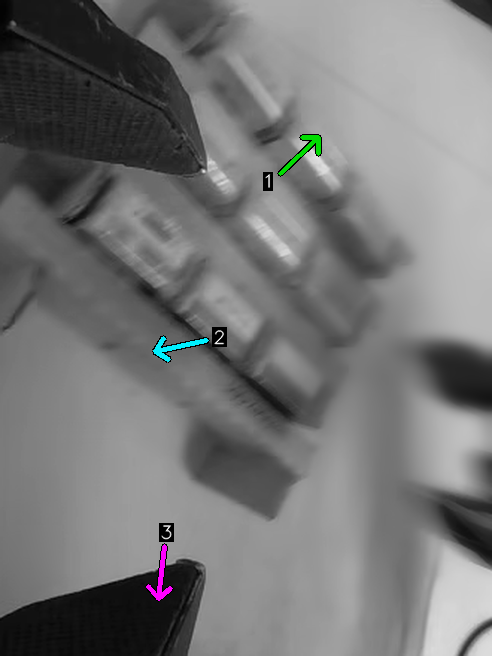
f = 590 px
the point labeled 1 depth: 252 mm.
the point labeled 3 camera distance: 91 mm.
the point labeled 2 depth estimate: 217 mm.
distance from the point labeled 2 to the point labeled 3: 131 mm.
